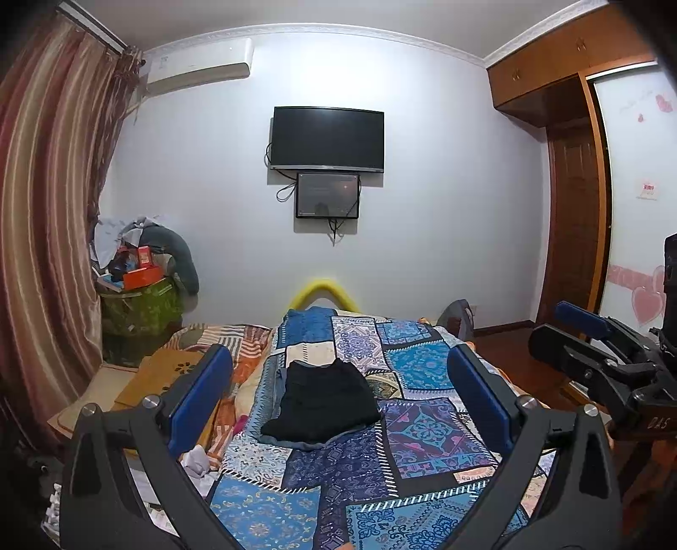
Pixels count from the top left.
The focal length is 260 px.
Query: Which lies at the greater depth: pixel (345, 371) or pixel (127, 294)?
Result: Pixel (127, 294), I'd say.
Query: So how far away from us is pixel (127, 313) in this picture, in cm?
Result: I'd estimate 114.6cm.
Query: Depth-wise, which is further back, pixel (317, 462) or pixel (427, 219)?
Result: The more distant is pixel (427, 219).
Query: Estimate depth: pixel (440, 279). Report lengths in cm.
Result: Approximately 190.4cm.
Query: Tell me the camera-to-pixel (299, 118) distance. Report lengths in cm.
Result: 143.2cm or so.
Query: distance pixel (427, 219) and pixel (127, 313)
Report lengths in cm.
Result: approx 209.5cm
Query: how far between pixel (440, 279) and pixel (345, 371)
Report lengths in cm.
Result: ~147.6cm
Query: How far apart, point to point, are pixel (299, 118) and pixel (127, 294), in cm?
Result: That's roughly 150.1cm.
